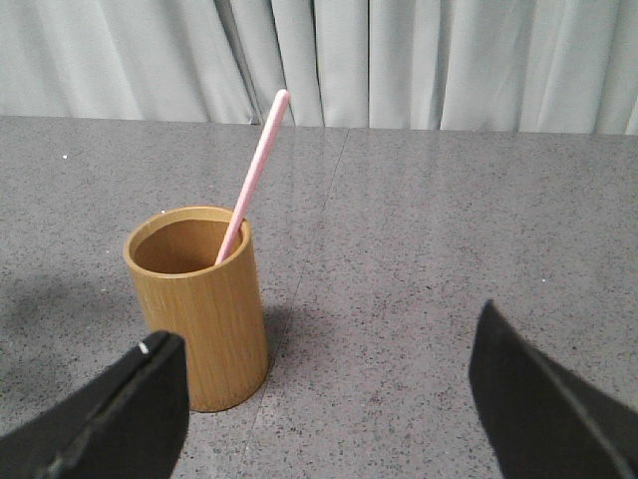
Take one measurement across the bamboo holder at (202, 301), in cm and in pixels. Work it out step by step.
Real size ≈ 14.8 cm
Opposite edges: (176, 210), (240, 401)
Apparent size = √((240 - 176)² + (401 - 210)²) = 201 px
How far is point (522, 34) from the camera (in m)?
0.66
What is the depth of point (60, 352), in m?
0.42
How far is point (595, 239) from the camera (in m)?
0.51
